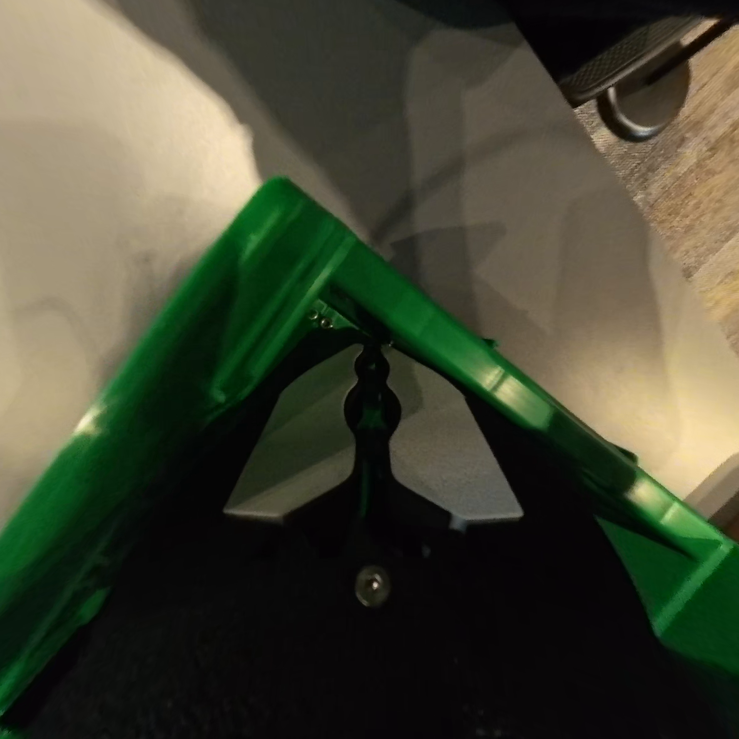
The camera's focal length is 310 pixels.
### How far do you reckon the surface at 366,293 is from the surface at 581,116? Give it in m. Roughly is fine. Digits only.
1.11

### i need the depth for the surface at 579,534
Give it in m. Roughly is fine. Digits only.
0.06

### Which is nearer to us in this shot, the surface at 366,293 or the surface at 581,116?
surface at 366,293

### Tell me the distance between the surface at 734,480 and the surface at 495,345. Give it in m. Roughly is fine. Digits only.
0.20

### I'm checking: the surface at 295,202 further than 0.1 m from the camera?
no

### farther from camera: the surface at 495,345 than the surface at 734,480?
no

